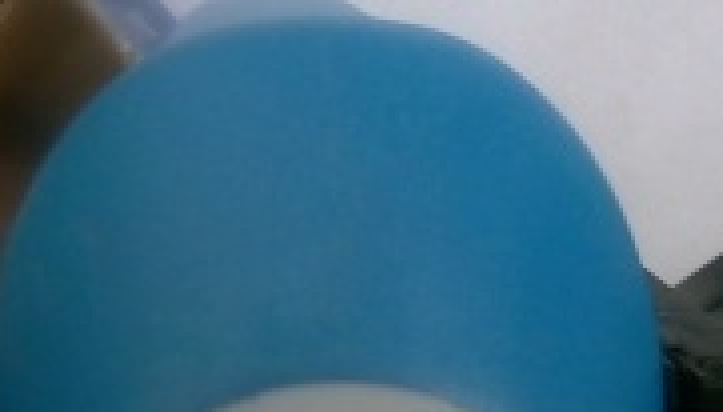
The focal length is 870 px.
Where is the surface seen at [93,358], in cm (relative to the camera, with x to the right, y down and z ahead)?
(-2.2, 1.3, 6.9)

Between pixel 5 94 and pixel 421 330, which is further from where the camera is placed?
pixel 5 94

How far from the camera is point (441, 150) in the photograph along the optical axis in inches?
3.06

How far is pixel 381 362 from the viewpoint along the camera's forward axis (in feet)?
0.223

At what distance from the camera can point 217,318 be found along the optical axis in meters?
0.068

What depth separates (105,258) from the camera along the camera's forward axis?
71mm

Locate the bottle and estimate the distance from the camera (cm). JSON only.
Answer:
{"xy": [325, 302], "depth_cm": 6.9}

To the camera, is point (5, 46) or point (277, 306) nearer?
point (277, 306)

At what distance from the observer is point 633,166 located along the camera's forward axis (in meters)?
0.459

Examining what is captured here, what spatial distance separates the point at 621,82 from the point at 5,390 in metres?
0.414

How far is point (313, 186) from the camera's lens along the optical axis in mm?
73

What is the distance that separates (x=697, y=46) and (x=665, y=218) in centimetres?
8.4

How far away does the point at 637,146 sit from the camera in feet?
1.498

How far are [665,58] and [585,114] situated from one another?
43 mm

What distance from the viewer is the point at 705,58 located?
1.475 ft

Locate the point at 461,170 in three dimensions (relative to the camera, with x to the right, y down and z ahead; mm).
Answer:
(8, -3, 78)

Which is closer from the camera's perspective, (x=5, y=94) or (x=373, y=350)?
(x=373, y=350)
